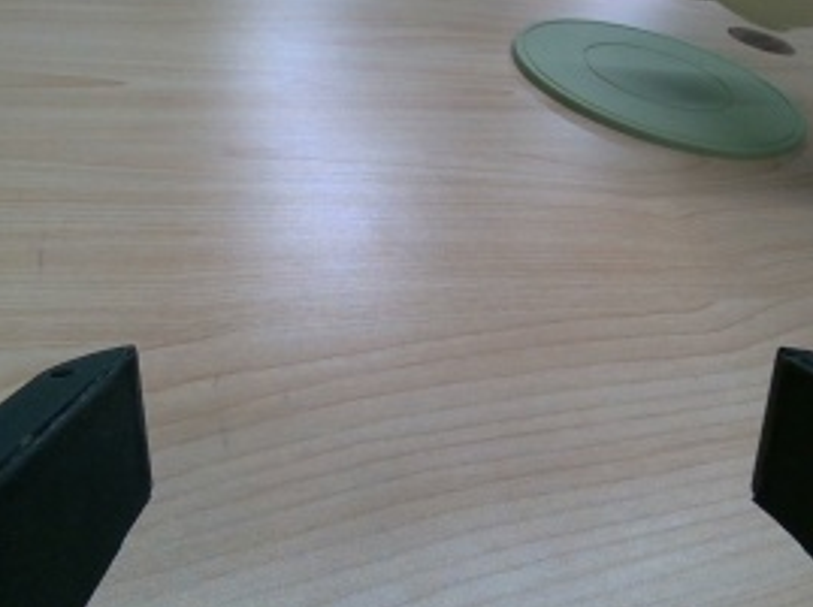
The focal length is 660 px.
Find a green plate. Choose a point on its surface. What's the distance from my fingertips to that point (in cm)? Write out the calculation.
Where the fingertips would meet: at (449, 379), depth ≈ 11.4 cm
Green plate: at (657, 89), depth ≈ 34.0 cm
Forward = object depth − fingertip depth = 34.0 − 11.4 = 22.6 cm
Right of the fingertips ≈ 12.8 cm
Down from the fingertips ≈ -13.6 cm
Distance = √(forward² + right² + down²) = √(22.6² + 12.8² + (-13.6)²) = 29.3 cm
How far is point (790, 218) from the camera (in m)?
0.273
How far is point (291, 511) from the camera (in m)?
0.139
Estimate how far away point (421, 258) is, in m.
0.210
